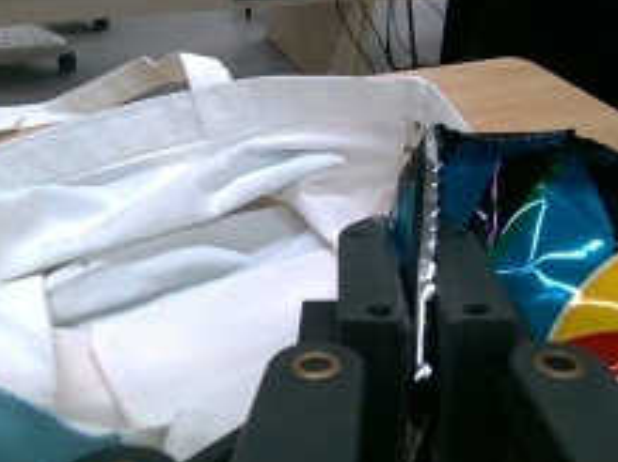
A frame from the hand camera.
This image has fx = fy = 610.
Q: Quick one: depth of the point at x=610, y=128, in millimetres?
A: Roughly 557 mm.
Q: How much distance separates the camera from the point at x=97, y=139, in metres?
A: 0.342 m, roughly.
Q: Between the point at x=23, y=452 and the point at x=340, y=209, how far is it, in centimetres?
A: That's roughly 23.6 cm.
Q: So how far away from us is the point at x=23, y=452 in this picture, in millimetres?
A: About 168 mm from the camera.
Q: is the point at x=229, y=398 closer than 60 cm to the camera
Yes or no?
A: Yes
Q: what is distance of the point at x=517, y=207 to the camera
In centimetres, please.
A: Maybe 12.0 cm.
